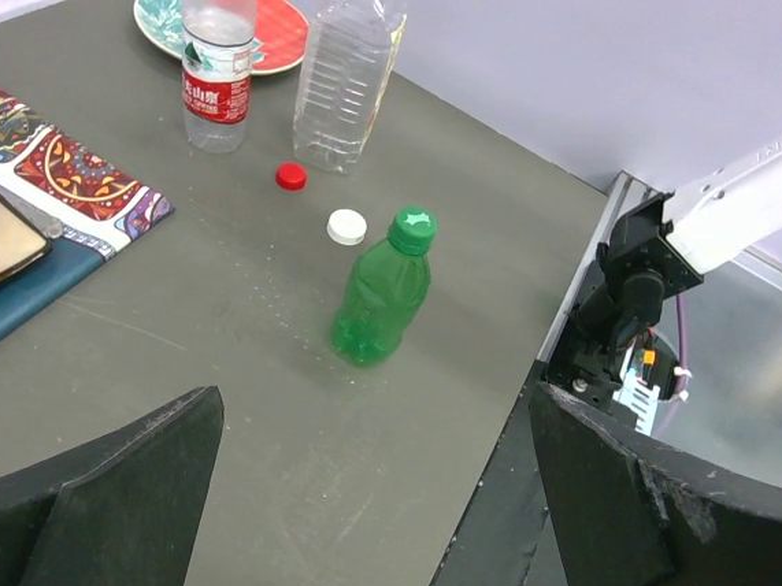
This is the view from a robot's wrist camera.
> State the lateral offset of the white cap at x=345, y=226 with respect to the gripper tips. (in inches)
1.2 inches to the left
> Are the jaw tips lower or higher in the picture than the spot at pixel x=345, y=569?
higher
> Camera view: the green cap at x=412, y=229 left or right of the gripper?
right
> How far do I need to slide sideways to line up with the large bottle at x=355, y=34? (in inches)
0.7 inches to the left
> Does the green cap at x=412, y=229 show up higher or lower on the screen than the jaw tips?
higher
